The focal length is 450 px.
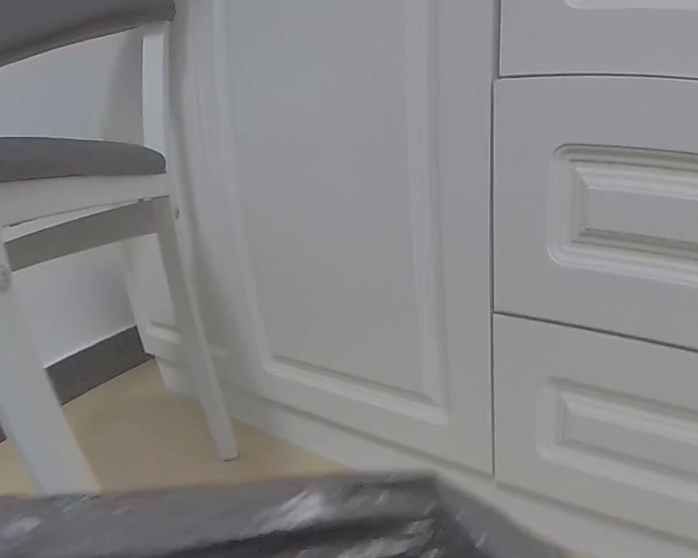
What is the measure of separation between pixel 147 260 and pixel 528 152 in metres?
0.69

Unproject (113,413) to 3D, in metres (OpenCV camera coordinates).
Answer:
(-0.501, 0.240, 0.933)

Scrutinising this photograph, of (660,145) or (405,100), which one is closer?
(660,145)

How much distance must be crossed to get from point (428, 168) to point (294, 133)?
166 millimetres

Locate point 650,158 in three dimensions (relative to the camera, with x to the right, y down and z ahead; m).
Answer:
(0.183, -0.090, 0.258)

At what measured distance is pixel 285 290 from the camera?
56.4cm

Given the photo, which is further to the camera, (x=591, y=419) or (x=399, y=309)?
(x=399, y=309)

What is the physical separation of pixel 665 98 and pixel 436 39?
0.18m

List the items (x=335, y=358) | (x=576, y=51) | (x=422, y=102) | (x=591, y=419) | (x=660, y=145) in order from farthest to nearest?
(x=335, y=358) > (x=422, y=102) > (x=591, y=419) > (x=576, y=51) > (x=660, y=145)

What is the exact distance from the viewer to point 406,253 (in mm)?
421

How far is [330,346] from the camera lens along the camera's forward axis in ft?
1.75

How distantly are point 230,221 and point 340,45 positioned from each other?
26.3cm

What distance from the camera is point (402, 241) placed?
1.384ft

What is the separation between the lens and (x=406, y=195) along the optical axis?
1.332 ft

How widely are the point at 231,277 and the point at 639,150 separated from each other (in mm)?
510

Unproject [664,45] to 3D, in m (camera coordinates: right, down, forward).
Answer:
(0.176, -0.162, 0.239)

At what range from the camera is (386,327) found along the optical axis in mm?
463

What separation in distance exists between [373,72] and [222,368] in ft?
1.64

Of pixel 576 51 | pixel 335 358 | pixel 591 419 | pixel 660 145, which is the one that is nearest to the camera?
pixel 660 145

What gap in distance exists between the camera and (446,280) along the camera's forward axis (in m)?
0.40

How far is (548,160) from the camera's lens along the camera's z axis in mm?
309

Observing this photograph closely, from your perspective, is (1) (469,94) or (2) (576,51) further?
(1) (469,94)

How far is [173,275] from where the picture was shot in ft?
2.00
